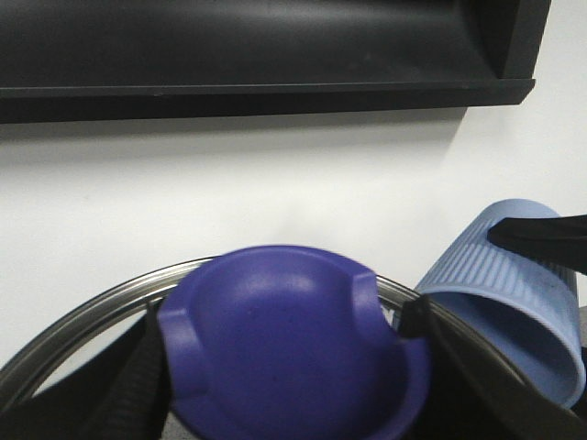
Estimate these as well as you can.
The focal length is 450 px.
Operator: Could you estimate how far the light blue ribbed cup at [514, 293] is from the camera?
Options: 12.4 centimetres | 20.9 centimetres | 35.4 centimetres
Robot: 20.9 centimetres
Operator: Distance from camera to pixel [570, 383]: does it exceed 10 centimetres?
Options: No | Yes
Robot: Yes
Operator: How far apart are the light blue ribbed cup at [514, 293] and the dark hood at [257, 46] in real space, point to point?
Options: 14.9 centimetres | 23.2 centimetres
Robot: 23.2 centimetres
